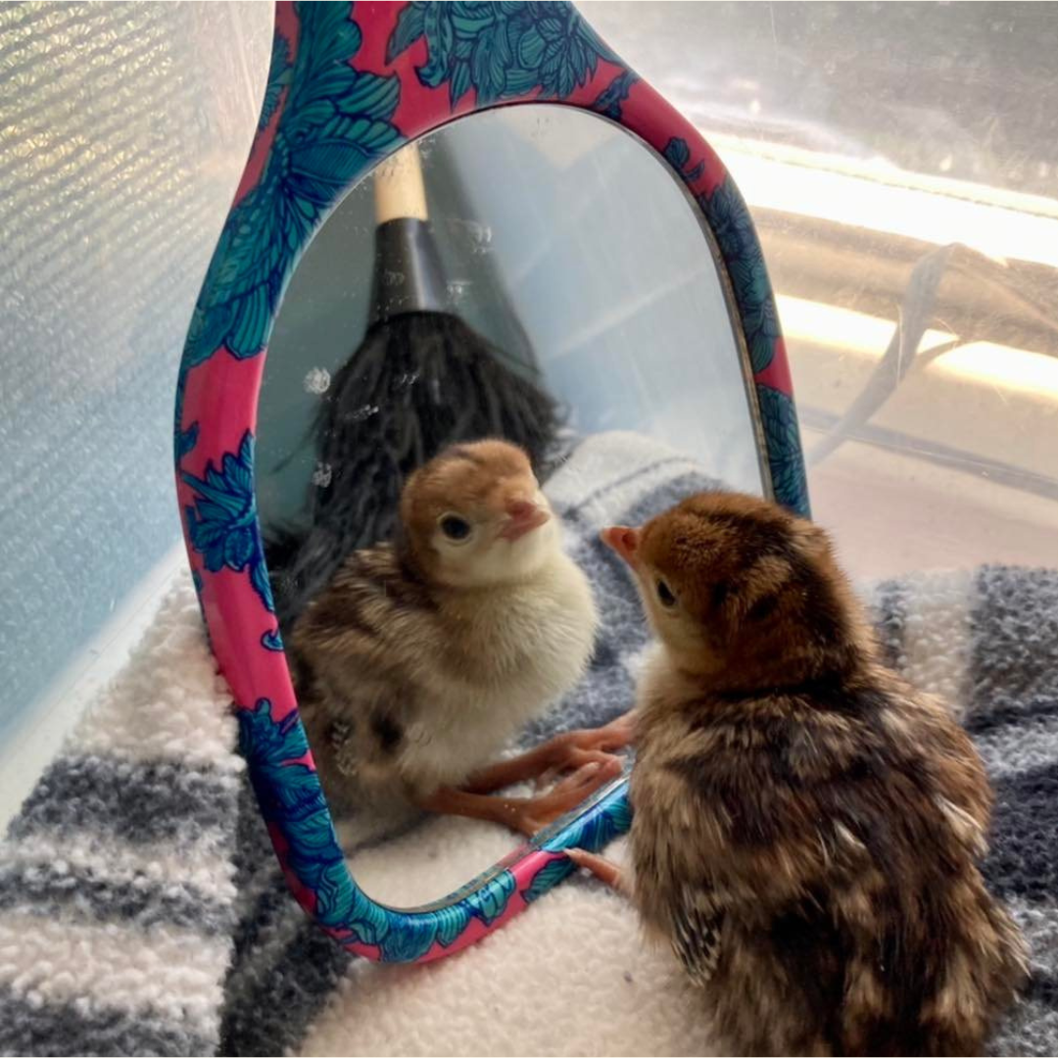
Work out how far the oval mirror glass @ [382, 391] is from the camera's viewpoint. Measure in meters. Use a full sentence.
The oval mirror glass @ [382, 391] appears at a camera distance of 0.297 meters.
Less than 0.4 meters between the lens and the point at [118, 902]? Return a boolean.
true
